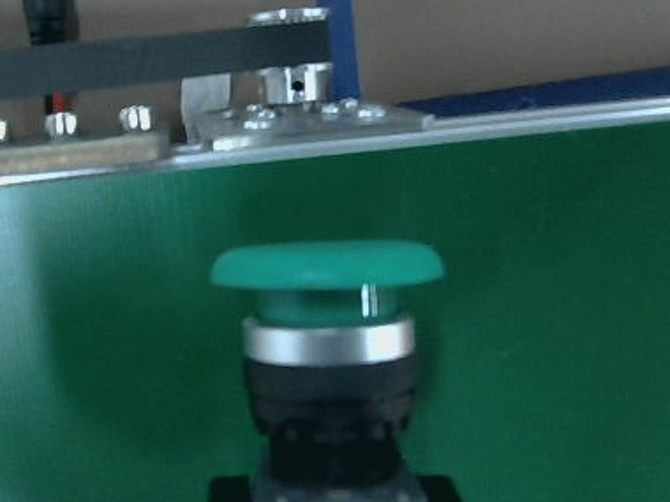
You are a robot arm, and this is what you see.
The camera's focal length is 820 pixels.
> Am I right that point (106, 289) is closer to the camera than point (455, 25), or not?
yes
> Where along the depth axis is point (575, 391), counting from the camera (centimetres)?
roughly 19.0 centimetres
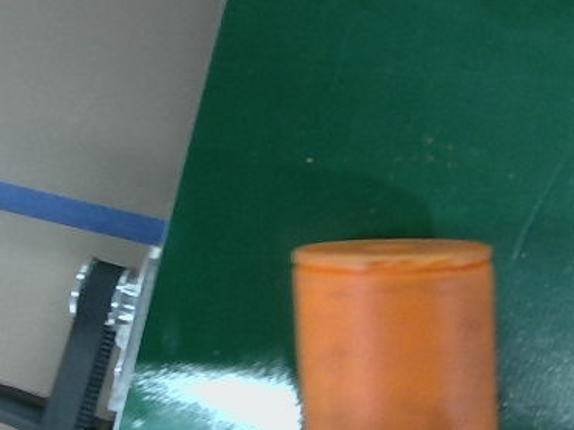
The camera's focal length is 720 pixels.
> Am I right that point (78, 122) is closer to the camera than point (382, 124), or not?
no
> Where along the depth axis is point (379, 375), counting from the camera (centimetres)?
roughly 15.9 centimetres
